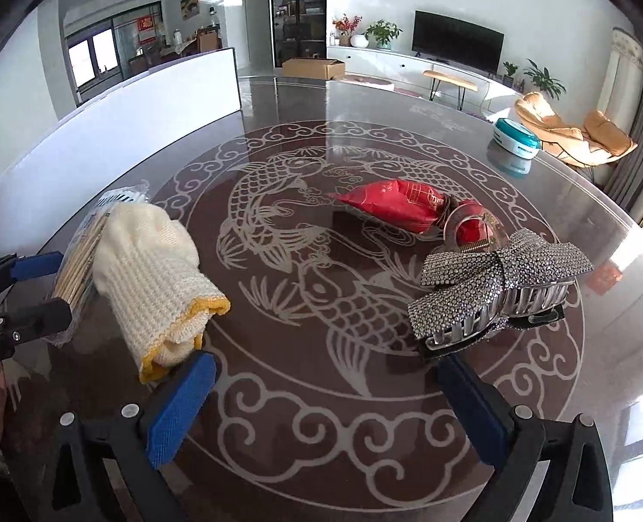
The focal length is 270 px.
If you stretched a string from point (496, 169) straight to point (452, 69), how long would it be?
(1) 250.6cm (2) 139.6cm
Answer: 1
Compared with point (482, 314), is point (496, 169) closer to the camera?
(1) Yes (2) No
Answer: 2
What's the camera depth reading for point (296, 381)?
(1) 6.2cm (2) 10.7cm
Answer: 2
Is distance camera to point (312, 407) smaller than 5cm?
(1) Yes (2) No
Answer: 2
Does point (189, 214) sit beyond the 40cm mark from the camera?
(1) No (2) Yes
Answer: 1
What's the distance from my viewpoint to point (452, 69)?
(1) 57.1cm (2) 100.5cm (3) 176.8cm
Answer: 3
the depth at point (305, 393)?
(1) 21.9cm (2) 10.4cm
Answer: 2
